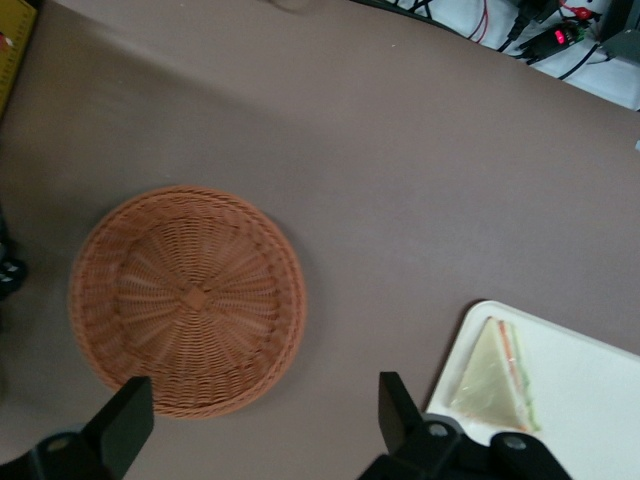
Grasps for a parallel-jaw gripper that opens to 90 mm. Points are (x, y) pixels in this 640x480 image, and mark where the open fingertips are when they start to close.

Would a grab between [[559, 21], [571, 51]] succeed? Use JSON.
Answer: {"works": true}

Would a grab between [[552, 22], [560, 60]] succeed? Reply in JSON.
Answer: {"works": true}

